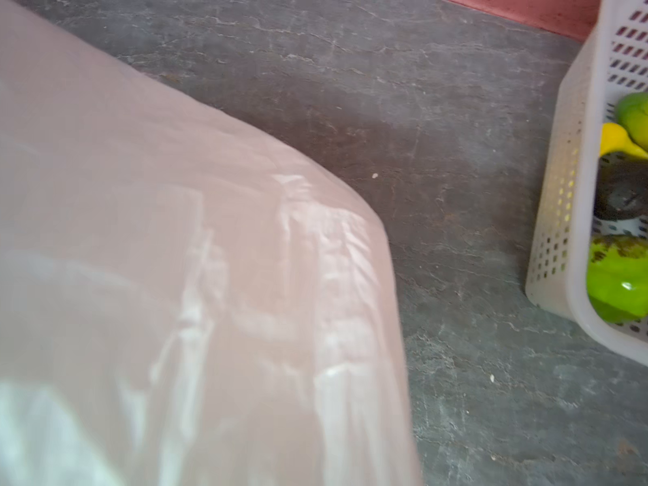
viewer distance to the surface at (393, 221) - 31 cm
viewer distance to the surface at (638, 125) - 30 cm
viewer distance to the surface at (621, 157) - 31 cm
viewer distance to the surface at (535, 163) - 33 cm
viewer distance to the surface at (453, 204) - 32 cm
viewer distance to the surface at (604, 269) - 23 cm
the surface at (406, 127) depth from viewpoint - 34 cm
